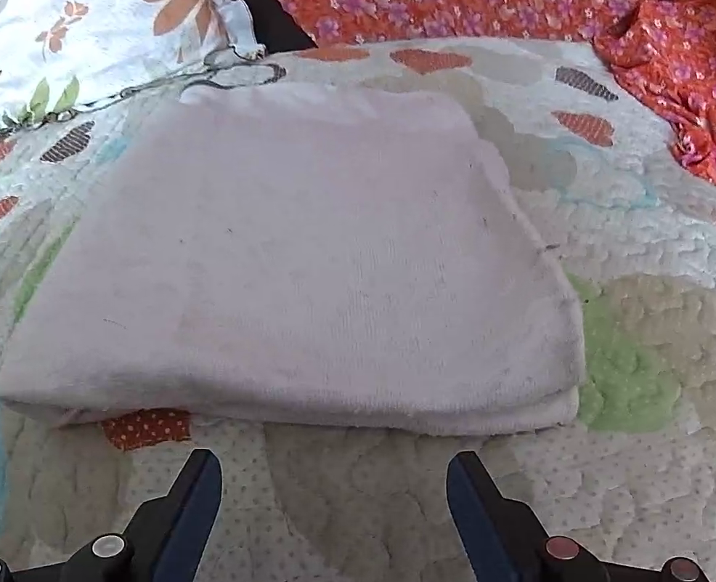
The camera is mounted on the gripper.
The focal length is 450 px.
Operator: Pick the farther one: the spot at column 445, row 253 or the spot at column 385, row 405.
1. the spot at column 385, row 405 2. the spot at column 445, row 253
Robot: 2
Operator: how far away is the spot at column 144, row 162 from the camera in this shot
1. 22 centimeters 2. 33 centimeters 3. 77 centimeters 4. 50 centimeters
Robot: 1
Operator: Depth of the spot at column 443, row 477 from the viewer?
1. 7 centimeters 2. 13 centimeters
Robot: 2
Operator: How much distance separates the camera from the spot at column 90, row 461?
1. 14 centimeters 2. 30 centimeters 3. 66 centimeters 4. 6 centimeters
Robot: 1
Operator: At what distance from the camera does the spot at column 614, row 358 appear?
1. 31 centimeters 2. 17 centimeters 3. 9 centimeters 4. 59 centimeters
Robot: 2
